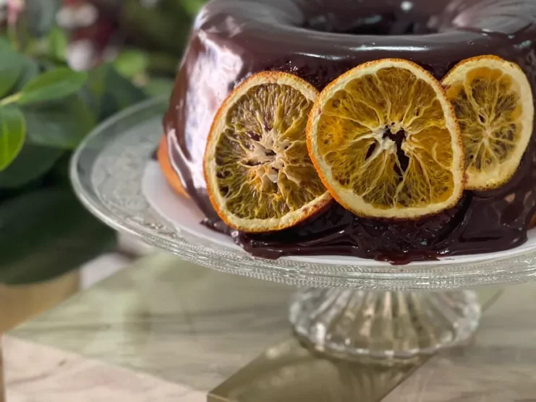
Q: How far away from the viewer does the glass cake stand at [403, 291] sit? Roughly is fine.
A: Around 63 cm.
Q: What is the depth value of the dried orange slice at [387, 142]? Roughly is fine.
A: It's 62 cm away.
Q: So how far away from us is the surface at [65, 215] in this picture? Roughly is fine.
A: It's 74 cm away.
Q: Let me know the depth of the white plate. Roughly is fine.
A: Depth: 64 cm.
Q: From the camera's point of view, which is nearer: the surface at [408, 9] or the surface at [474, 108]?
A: Going with the surface at [474, 108].
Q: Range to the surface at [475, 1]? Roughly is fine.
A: Somewhere near 72 cm.
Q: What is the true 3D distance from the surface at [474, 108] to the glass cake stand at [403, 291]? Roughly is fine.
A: Close to 9 cm.
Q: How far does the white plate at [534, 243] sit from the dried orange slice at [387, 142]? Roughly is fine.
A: Somewhere around 8 cm.
